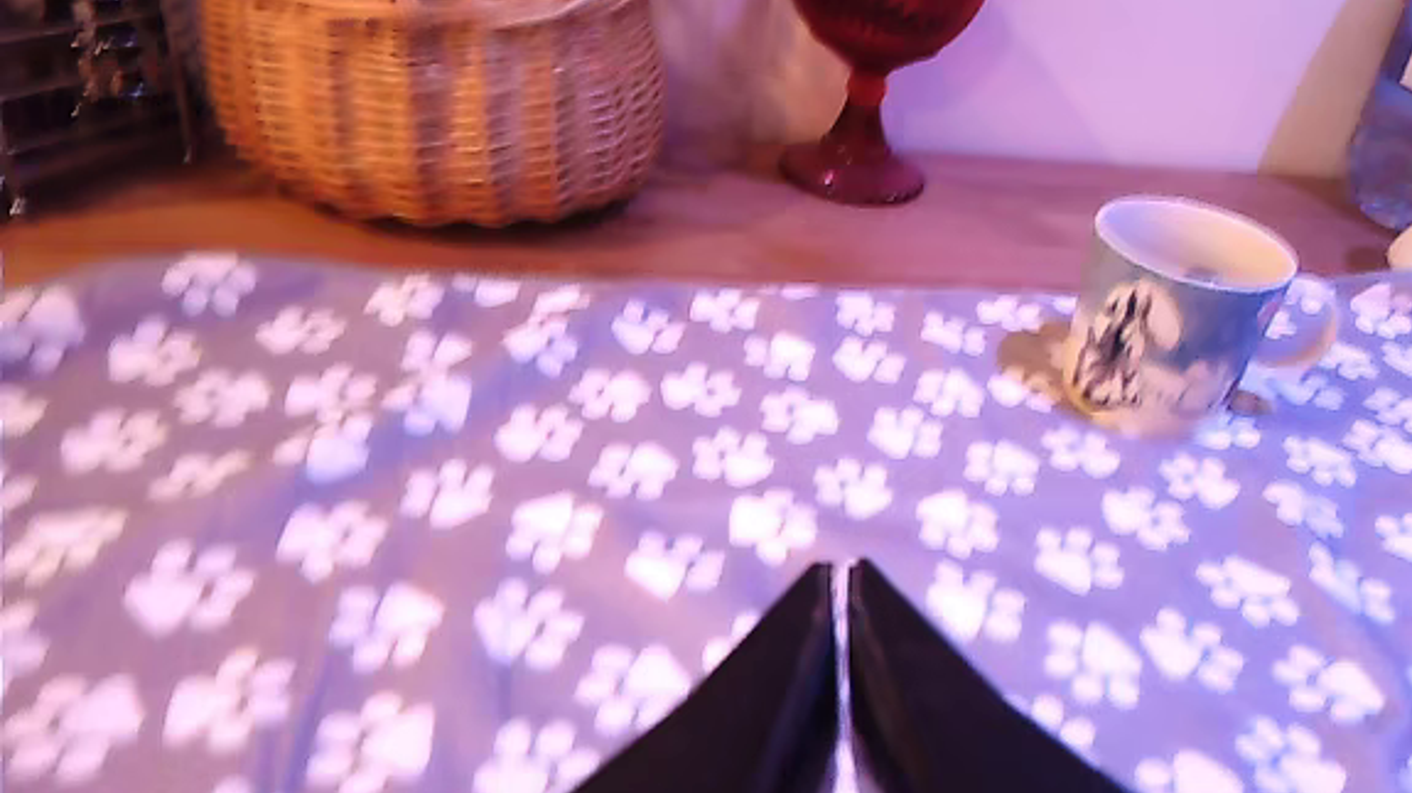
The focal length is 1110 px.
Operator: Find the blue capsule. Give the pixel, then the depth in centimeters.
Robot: I can't see the blue capsule here.
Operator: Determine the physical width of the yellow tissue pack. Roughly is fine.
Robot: I don't see any yellow tissue pack in this image.
Operator: How wide do my fingers need to spread to hold the coffee cup? Roughly is fine.
Robot: Approximately 7 centimeters
